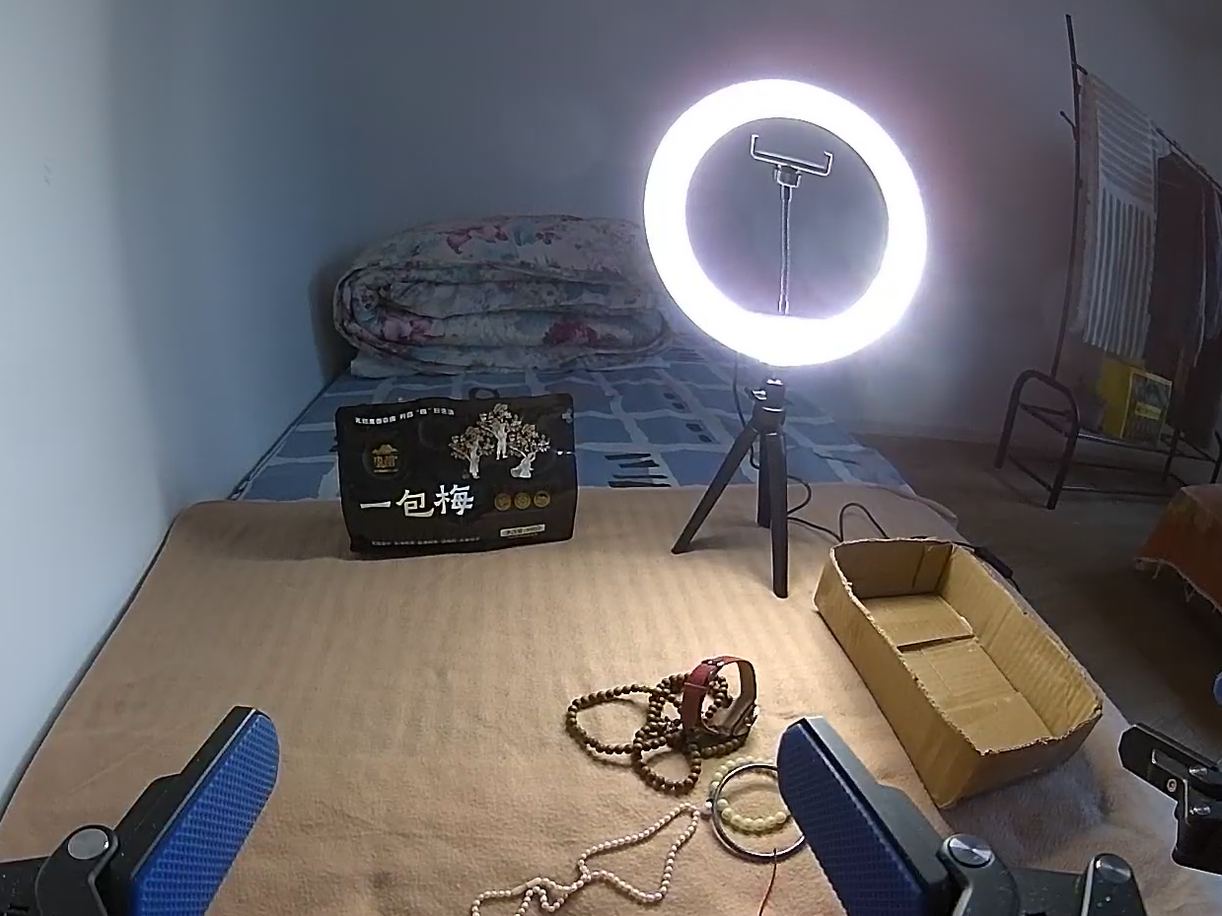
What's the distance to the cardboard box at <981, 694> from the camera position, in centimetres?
around 40.1 centimetres
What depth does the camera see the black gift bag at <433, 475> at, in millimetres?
around 591 millimetres
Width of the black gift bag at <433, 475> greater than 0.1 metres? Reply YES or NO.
YES
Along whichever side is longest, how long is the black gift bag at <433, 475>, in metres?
around 0.236 metres
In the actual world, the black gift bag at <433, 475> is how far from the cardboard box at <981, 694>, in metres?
around 0.555 metres
